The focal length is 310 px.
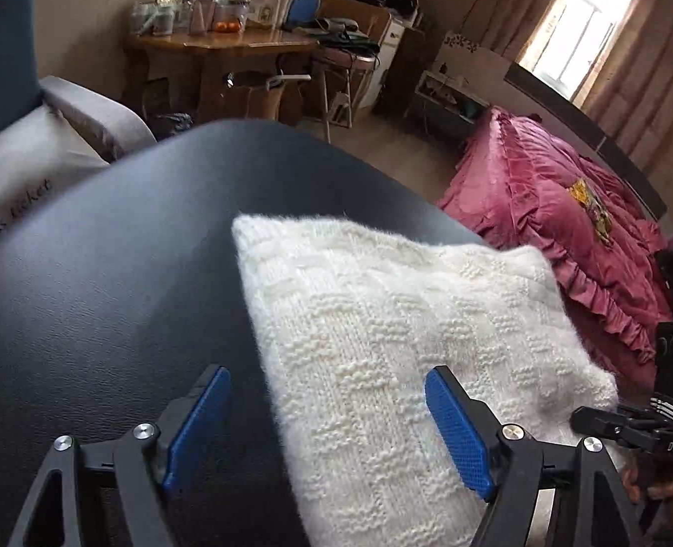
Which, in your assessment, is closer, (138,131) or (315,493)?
(315,493)

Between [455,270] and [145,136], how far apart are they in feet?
1.451

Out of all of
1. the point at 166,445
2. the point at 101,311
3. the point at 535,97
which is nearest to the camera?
the point at 166,445

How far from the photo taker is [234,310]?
0.211 metres

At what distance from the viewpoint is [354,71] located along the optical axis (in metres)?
1.303

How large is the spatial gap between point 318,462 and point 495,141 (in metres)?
1.349

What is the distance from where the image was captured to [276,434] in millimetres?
167

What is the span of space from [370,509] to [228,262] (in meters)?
0.199

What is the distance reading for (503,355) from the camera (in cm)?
15.6

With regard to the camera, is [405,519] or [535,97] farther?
[535,97]

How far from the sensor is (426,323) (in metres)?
0.156

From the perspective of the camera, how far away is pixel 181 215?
0.816ft

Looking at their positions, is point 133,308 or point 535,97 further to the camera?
point 535,97

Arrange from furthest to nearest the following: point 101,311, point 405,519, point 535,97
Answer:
point 535,97
point 101,311
point 405,519

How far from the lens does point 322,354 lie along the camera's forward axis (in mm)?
139

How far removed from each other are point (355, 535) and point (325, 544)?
0.015 meters

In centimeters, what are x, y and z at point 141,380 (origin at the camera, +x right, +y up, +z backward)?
(-12.3, -6.7, -15.8)

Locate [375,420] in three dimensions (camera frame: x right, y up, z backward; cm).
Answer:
(1.7, -6.3, -12.1)

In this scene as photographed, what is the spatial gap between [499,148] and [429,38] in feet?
5.186

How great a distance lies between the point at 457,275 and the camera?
20.7 centimetres

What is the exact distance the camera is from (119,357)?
0.160 metres

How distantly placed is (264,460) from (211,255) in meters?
0.159

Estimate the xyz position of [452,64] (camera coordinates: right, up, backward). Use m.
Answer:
(0.914, 1.624, -1.869)
